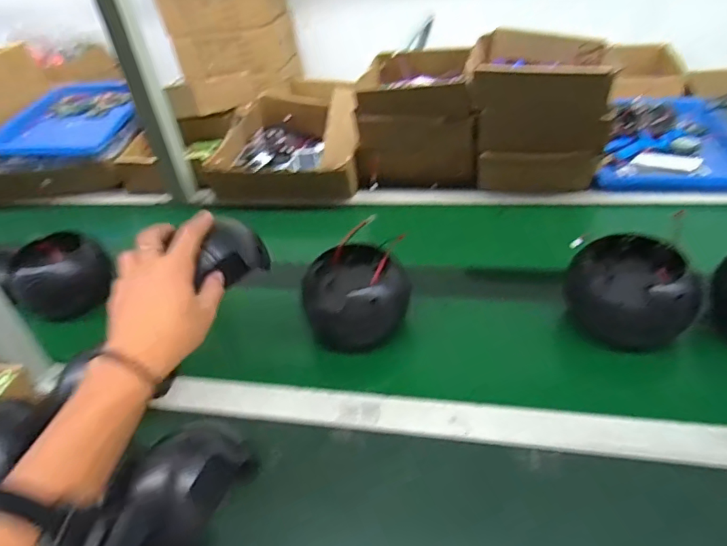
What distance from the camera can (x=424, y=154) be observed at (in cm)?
86.6

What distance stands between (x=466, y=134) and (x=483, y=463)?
524 millimetres

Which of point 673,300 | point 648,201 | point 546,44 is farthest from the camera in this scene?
point 546,44

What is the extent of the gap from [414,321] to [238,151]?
624 mm

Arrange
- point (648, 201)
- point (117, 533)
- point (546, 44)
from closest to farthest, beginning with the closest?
point (117, 533) < point (648, 201) < point (546, 44)

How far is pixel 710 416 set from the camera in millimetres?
597

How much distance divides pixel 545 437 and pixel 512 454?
36mm

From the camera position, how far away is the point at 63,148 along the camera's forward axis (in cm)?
99.1

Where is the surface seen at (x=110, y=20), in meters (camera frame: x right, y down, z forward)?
(-0.386, -0.386, 0.739)

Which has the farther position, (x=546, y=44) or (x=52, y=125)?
(x=52, y=125)

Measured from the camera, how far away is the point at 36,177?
3.128ft

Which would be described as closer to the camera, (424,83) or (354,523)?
(354,523)

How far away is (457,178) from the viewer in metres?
0.875

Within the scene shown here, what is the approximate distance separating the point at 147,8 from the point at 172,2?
0.104 m

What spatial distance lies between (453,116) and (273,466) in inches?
23.07

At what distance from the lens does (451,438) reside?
51.3cm

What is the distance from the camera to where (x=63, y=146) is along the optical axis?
1001 millimetres

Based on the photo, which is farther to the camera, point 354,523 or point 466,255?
point 466,255

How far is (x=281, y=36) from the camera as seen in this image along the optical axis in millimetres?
2127

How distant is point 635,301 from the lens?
0.529 metres

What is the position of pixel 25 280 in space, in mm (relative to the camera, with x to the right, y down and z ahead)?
(-457, 10, 662)

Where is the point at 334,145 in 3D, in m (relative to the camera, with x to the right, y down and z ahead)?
(-0.054, -0.239, 0.924)

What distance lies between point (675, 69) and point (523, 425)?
210.4 centimetres
